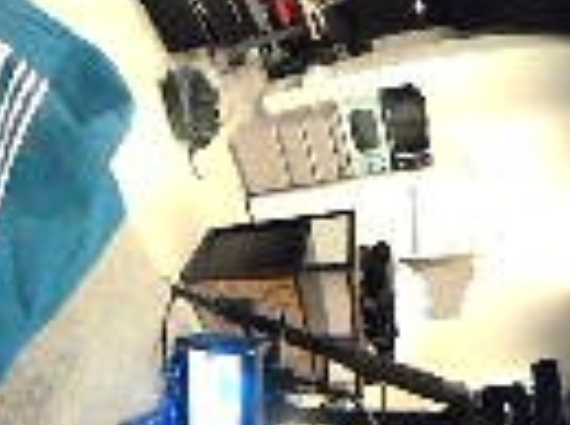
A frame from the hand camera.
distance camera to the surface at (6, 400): 0.5 ft
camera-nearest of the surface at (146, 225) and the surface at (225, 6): the surface at (146, 225)
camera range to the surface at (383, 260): 5.1 ft
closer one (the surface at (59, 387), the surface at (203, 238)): the surface at (59, 387)
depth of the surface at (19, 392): 0.5 ft
